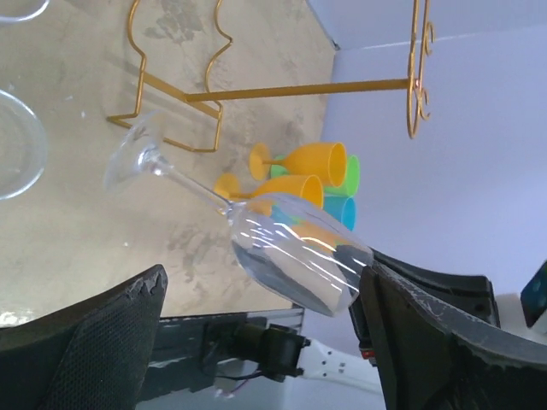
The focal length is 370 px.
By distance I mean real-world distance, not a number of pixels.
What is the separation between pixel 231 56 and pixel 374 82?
1.123 feet

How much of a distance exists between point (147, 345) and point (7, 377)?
0.07m

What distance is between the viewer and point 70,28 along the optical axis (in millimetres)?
394

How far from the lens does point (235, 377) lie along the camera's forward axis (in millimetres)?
696

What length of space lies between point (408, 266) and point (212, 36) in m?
0.48

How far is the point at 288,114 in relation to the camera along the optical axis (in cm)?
81.5

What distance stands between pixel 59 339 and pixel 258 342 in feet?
1.99

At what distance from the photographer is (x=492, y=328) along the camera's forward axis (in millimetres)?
84

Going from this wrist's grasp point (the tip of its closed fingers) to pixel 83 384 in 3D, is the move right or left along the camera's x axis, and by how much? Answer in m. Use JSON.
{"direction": "left", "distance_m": 0.045}

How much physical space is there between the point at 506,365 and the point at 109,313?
3.68 inches

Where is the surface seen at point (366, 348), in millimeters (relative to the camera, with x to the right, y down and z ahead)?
(72, 112, 282)

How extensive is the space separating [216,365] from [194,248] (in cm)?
22.1

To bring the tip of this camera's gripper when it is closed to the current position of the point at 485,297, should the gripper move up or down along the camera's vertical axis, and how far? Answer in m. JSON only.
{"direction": "down", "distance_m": 0.042}

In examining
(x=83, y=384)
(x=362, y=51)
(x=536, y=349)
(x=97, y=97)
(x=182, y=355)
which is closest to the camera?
(x=536, y=349)

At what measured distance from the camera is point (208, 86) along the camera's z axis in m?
0.57

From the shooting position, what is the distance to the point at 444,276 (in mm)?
280

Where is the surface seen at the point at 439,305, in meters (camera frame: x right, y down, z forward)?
(0.046, 0.028, 0.099)

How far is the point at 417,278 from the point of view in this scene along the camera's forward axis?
274mm

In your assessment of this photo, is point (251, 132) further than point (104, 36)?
Yes

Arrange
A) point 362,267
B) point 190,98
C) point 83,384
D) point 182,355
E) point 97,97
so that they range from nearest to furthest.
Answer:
point 83,384
point 362,267
point 97,97
point 190,98
point 182,355

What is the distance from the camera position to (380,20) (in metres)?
0.91

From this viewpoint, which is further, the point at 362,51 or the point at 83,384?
the point at 362,51

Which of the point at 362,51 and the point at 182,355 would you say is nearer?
the point at 182,355

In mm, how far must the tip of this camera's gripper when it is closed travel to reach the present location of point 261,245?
100

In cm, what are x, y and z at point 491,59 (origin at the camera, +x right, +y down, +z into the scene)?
(52.8, -35.3, 86.0)

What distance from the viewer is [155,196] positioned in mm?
515

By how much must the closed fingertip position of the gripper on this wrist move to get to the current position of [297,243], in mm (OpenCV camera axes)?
(17, 0, 98)
